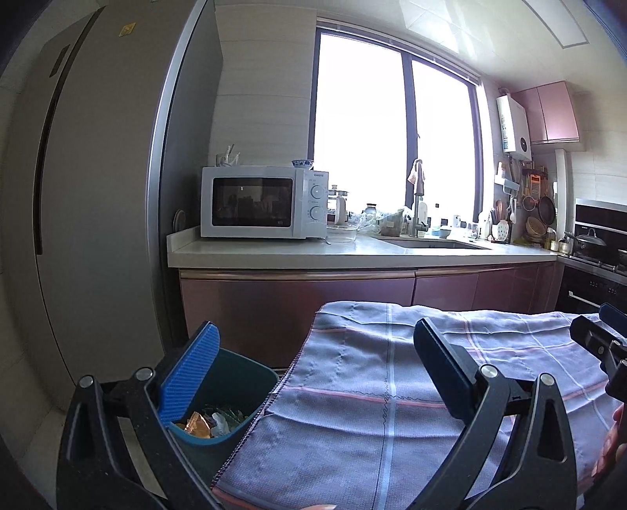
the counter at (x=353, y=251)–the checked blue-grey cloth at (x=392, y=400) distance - 0.522 m.
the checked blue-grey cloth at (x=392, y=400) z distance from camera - 0.225 m.
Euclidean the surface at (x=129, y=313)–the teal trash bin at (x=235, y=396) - 0.366 m.
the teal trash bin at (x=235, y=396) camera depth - 0.376 m.
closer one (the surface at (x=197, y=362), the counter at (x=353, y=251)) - The surface at (x=197, y=362).
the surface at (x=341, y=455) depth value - 0.160 m.
